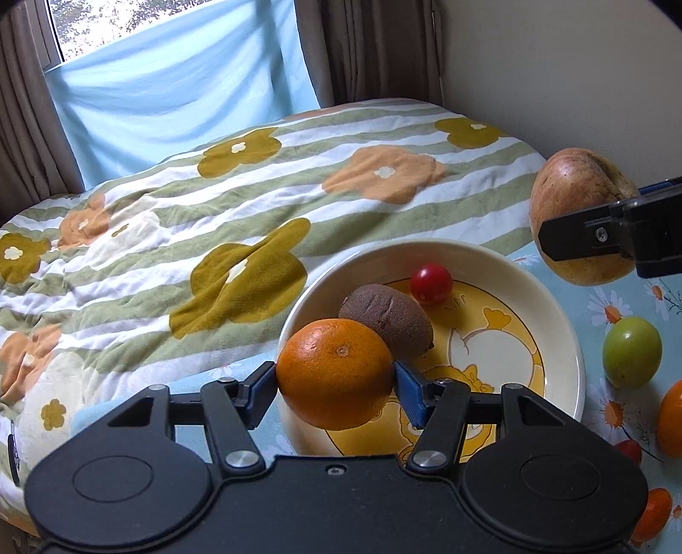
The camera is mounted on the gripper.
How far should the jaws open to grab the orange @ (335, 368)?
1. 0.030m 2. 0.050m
2
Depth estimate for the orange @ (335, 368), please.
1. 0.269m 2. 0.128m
2
